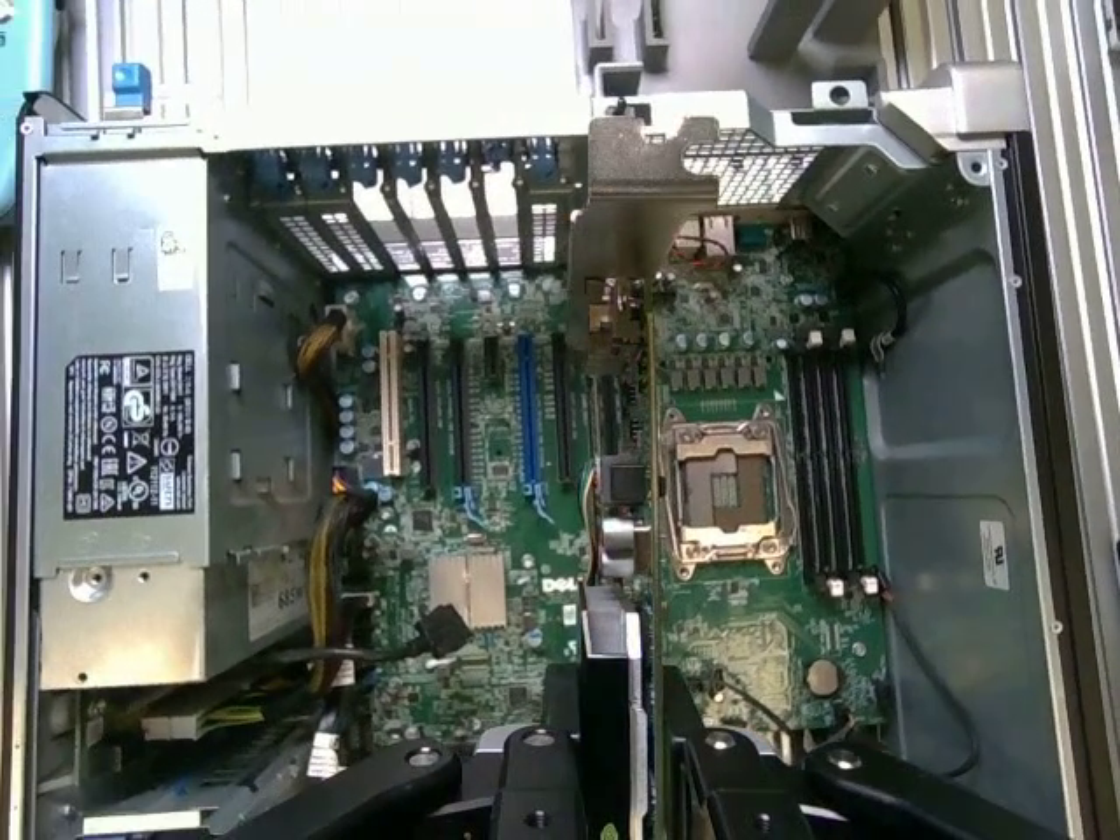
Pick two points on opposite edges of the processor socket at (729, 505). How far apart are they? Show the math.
Real span ≈ 8.3 cm
Edges: (725, 423), (733, 561)
Span in pixels = √((733 − 725)² + (561 − 423)²) = 138 px
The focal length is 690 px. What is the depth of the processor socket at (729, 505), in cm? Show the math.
Distance from the camera = focal length × real span ÷ span in pixels = 690 × 8.3 ÷ 138 = 41.5 cm
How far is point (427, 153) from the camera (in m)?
0.311
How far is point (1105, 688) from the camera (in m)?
0.262
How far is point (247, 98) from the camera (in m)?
0.456
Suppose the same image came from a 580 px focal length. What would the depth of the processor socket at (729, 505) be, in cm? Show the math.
Distance from the camera = focal length × real span ÷ span in pixels = 580 × 8.3 ÷ 138 = 34.9 cm
